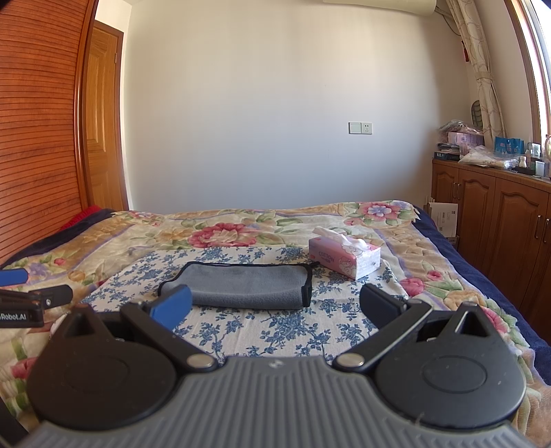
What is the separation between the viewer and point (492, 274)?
0.977m

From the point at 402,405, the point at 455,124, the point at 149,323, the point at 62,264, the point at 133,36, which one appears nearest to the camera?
the point at 402,405

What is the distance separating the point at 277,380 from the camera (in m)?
0.050

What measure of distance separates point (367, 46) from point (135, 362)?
214.3cm

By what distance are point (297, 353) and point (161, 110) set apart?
2097mm

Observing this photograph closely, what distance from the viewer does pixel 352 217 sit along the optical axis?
3.366 ft

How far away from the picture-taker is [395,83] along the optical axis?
1.565 m

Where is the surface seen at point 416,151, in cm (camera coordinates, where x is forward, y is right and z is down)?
(169.4, 106.7, -56.8)

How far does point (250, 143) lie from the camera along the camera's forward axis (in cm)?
182.7

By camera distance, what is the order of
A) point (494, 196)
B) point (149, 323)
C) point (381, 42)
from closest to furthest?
point (149, 323)
point (494, 196)
point (381, 42)

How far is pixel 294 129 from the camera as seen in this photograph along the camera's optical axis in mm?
1766

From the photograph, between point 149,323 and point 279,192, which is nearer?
point 149,323

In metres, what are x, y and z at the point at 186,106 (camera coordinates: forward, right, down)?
(1.778, -0.719, -0.942)

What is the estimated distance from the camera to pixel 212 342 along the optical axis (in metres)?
0.360

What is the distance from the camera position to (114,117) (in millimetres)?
1724

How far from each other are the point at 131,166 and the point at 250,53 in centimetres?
139.3

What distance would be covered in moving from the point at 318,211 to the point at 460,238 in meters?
1.047

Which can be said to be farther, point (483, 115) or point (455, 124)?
point (455, 124)

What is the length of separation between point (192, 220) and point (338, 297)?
0.826 meters

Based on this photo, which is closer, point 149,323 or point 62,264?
point 149,323

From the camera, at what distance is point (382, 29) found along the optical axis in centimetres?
143.3

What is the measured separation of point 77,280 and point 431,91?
2.371 metres

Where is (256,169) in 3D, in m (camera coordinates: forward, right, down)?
(1.881, -0.156, -0.420)
